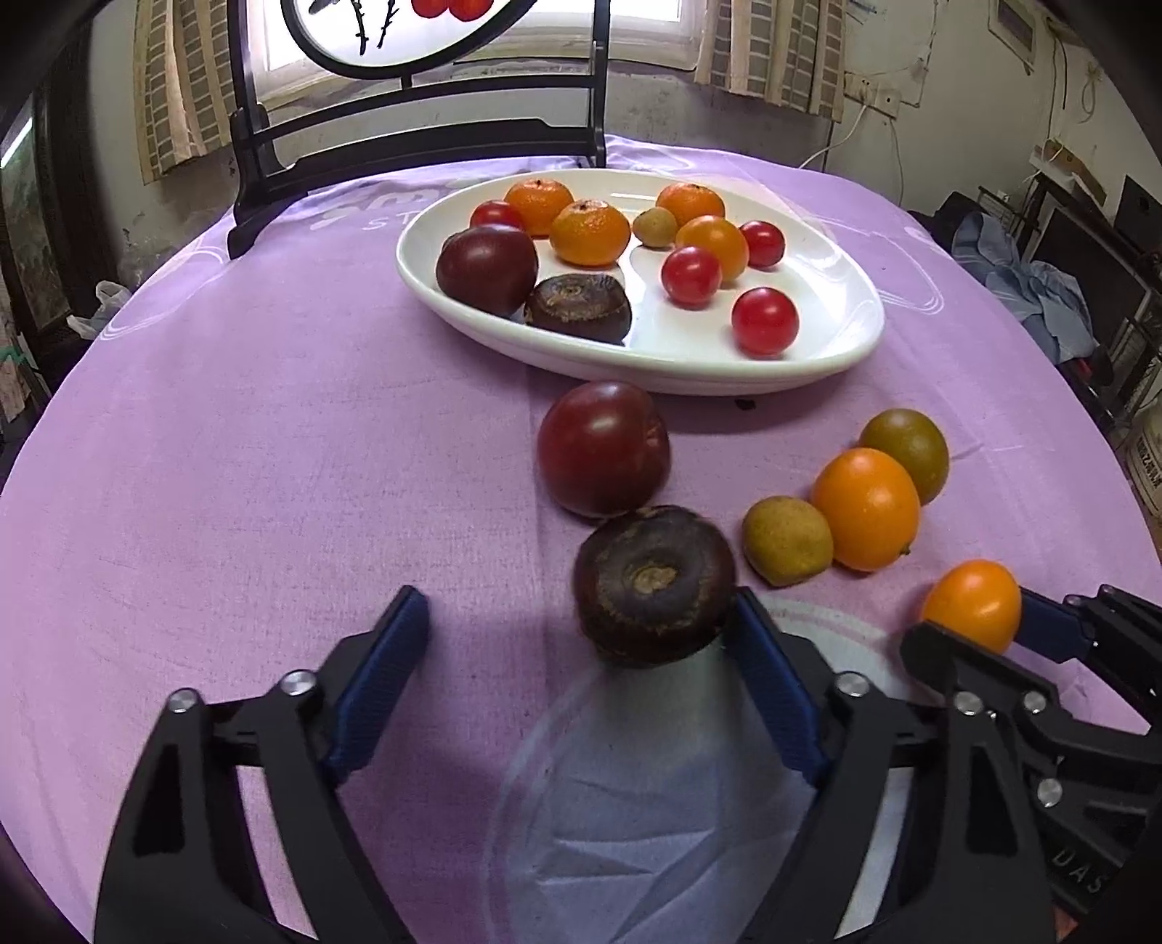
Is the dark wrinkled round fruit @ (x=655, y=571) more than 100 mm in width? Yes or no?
No.
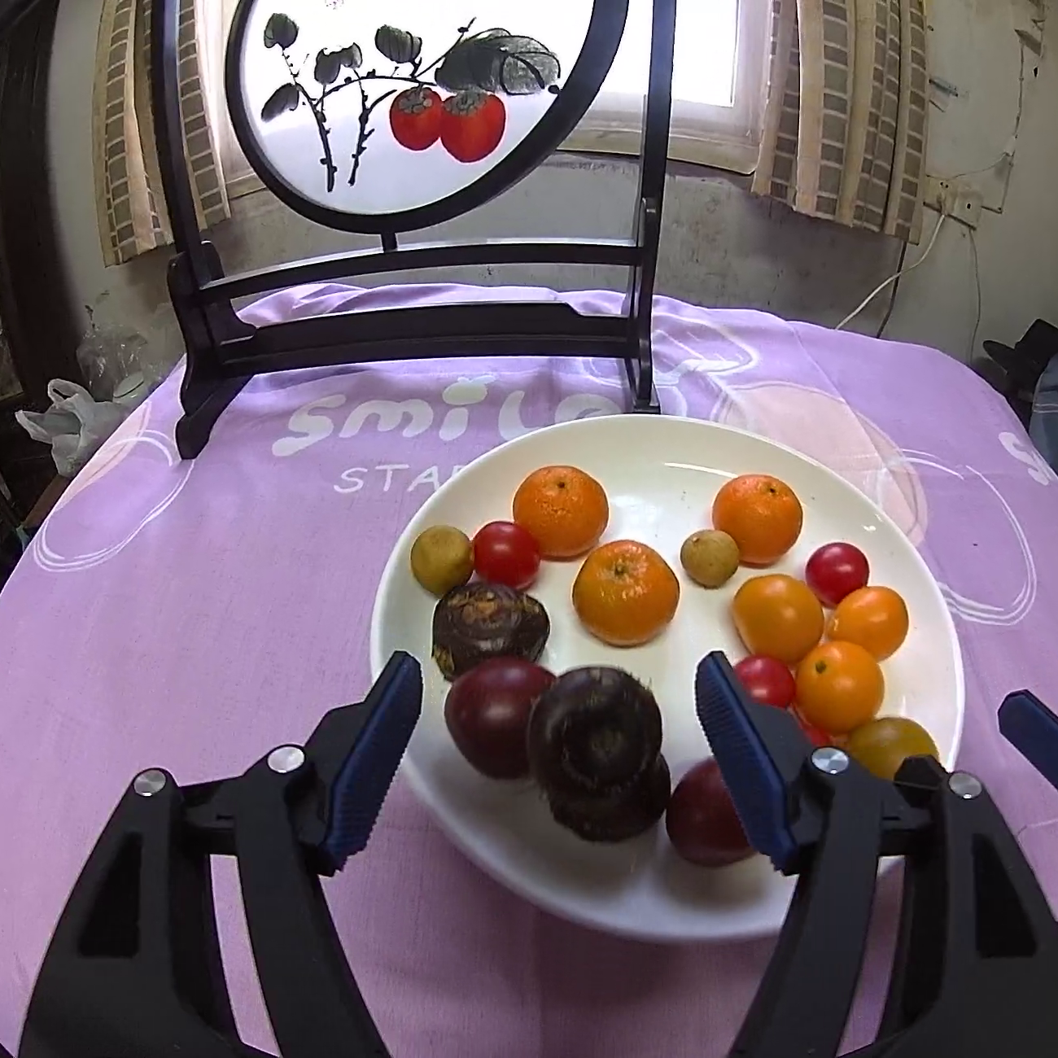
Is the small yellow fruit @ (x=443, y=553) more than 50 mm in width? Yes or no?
No.
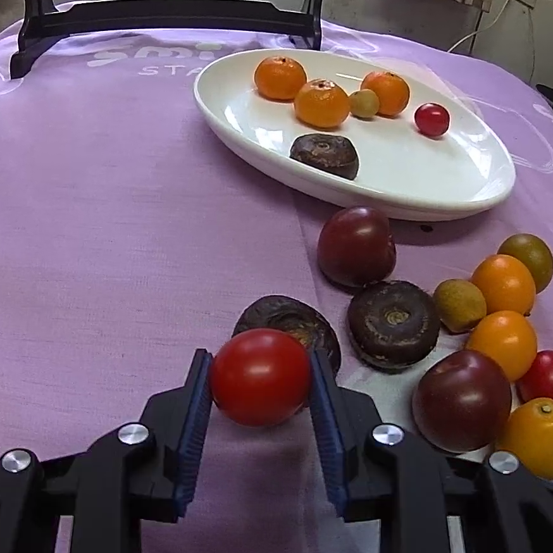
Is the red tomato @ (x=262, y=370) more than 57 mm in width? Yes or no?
No.
